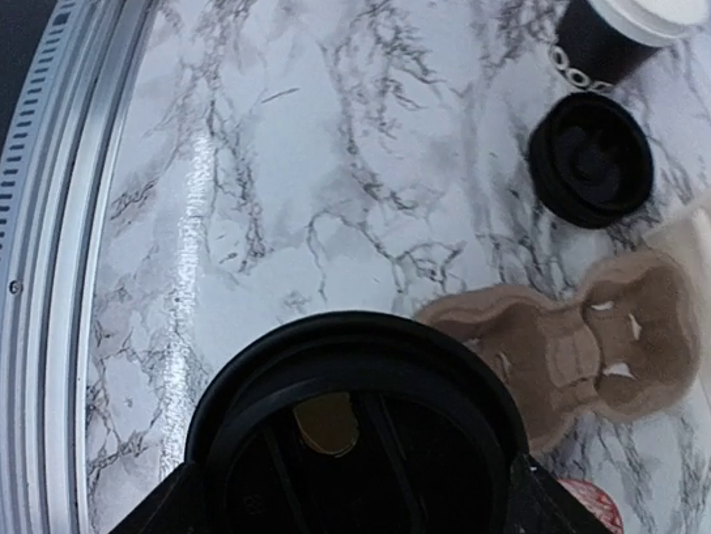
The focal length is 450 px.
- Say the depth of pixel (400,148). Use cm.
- 30.5 cm
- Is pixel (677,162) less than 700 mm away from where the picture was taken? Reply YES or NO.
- YES
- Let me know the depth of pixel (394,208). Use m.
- 0.297 m
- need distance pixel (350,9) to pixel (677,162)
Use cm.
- 30.7 cm
